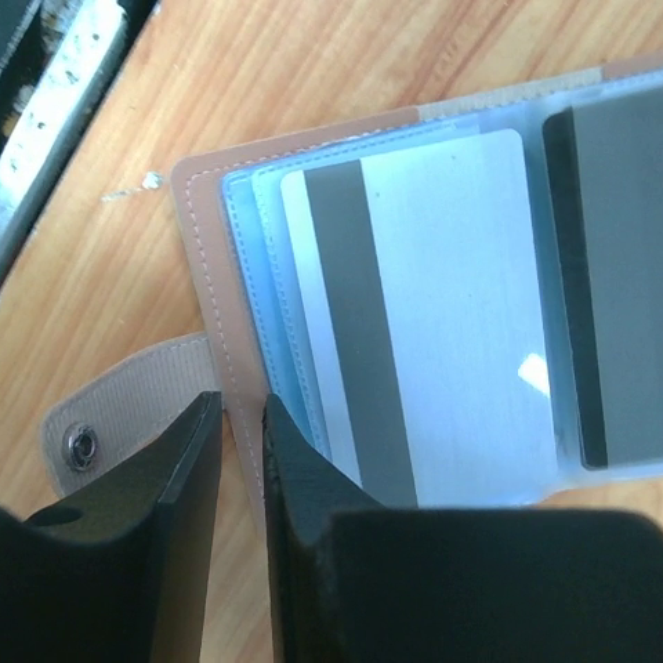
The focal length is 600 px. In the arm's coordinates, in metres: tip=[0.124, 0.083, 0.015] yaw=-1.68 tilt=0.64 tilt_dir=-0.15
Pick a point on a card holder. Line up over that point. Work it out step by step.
Card holder: at (582, 123)
Spot straight below the gripper: (237, 400)
Error right in the image: about 0.074 m
Error up in the image: about 0.066 m
Image right, in the arm's axes = (cos(yaw), sin(yaw)) = (cos(-1.68), sin(-1.68)) = (-0.109, -0.994)
Image up, in the arm's axes = (-sin(yaw), cos(yaw)) = (0.994, -0.109)
Move = error right * image right + error up * image up = 0.074 * (-0.109, -0.994) + 0.066 * (0.994, -0.109) = (0.058, -0.081) m
Goal = tip + move = (0.124, 0.083) + (0.058, -0.081) = (0.182, 0.002) m
Distance to move = sqrt(0.058^2 + (-0.081)^2) = 0.100 m
Lined up before moving (within 0.02 m)? 0.100 >= 0.02, so no
